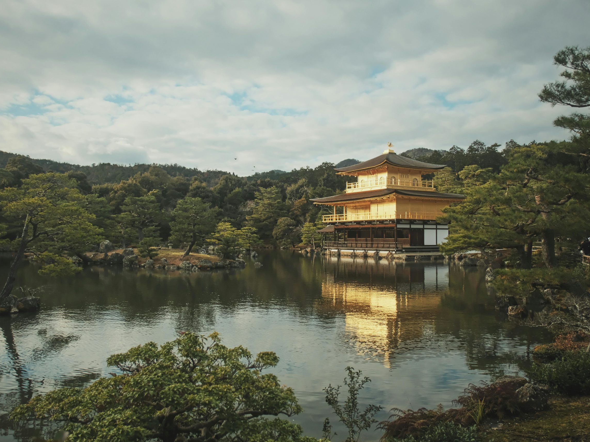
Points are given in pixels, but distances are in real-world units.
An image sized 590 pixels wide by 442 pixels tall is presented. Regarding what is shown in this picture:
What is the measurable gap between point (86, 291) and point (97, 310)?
4.24 meters

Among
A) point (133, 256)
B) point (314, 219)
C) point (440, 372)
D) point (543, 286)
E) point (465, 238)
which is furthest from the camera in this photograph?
point (314, 219)

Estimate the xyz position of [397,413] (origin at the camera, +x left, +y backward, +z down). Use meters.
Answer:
(-1.53, -6.11, 2.87)

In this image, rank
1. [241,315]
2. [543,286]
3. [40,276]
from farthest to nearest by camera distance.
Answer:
[40,276], [241,315], [543,286]

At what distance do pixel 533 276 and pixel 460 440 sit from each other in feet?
19.9

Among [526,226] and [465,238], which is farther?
[465,238]

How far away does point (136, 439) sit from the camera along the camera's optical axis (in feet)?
10.9

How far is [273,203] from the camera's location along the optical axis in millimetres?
50201

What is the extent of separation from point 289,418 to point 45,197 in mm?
11542

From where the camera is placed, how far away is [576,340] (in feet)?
28.9

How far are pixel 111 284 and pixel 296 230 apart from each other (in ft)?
101

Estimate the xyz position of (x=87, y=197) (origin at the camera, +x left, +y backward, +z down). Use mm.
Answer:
(17150, -33215, -1968)

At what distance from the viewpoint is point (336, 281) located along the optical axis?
65.7 ft

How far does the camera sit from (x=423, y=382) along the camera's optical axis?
23.7ft

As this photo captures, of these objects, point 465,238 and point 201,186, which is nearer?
point 465,238

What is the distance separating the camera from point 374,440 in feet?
18.0

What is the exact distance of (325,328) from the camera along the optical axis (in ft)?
35.7

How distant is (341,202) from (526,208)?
29.8 m

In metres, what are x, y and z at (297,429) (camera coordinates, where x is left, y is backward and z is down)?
(-0.03, -3.86, 1.97)

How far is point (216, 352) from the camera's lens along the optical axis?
14.8 feet

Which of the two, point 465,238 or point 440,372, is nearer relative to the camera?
point 440,372

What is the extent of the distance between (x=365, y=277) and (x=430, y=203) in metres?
18.1

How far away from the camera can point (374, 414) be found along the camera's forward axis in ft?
20.0
